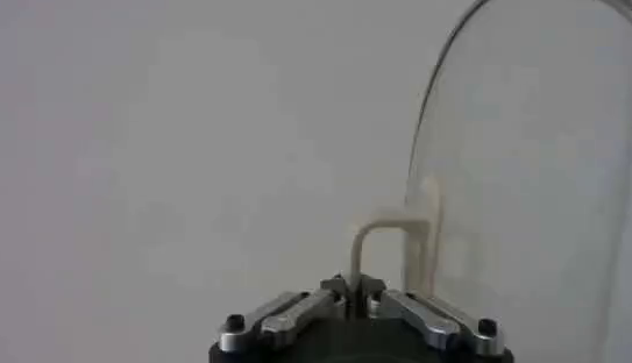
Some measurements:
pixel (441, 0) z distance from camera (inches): 17.5
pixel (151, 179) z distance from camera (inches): 21.4
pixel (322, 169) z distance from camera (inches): 20.1
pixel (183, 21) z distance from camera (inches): 19.6
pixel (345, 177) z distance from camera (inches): 20.0
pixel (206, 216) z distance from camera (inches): 21.3
